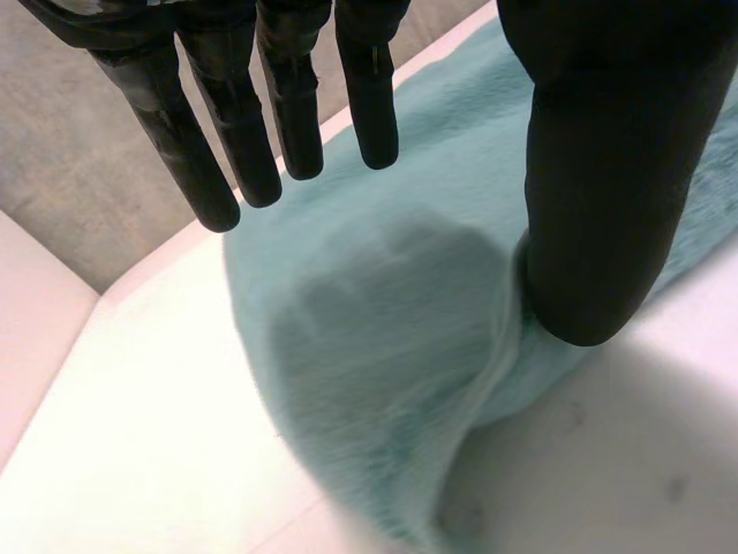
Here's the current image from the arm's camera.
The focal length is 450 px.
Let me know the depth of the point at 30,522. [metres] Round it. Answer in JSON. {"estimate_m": 0.25}
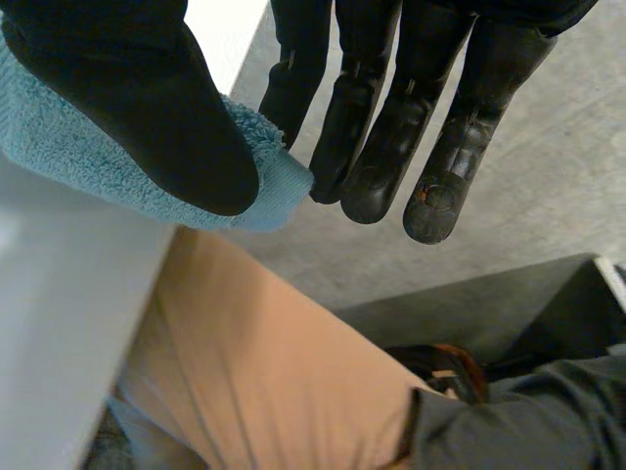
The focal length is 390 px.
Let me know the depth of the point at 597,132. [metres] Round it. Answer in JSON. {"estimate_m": 0.74}
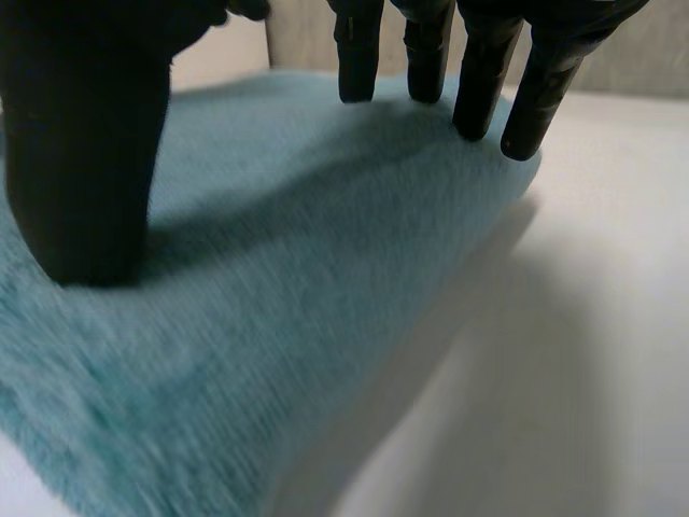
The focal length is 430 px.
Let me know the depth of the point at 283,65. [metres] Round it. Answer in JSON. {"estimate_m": 0.86}
